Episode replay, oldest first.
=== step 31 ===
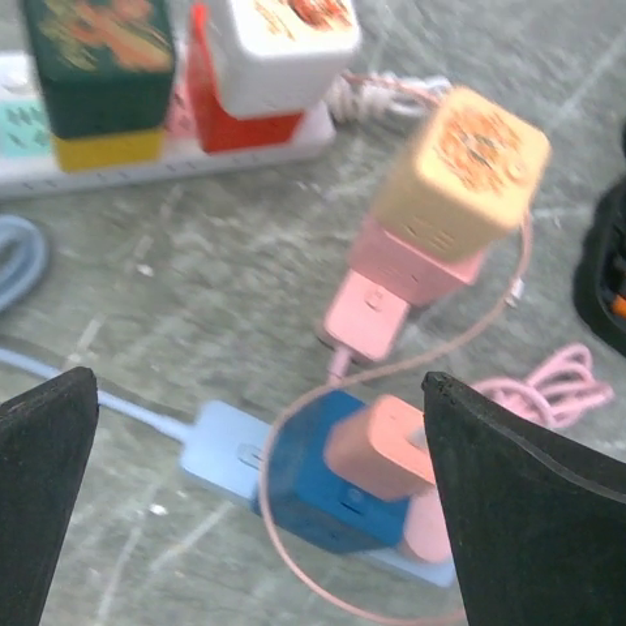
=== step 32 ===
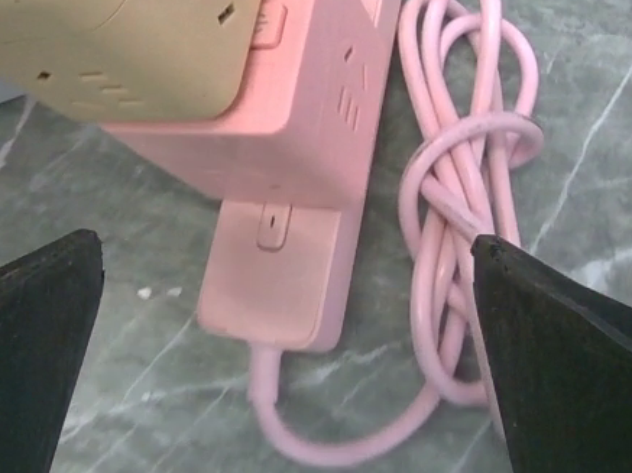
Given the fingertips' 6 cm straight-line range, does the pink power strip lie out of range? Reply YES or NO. NO
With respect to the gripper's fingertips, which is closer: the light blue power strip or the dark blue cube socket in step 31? dark blue cube socket
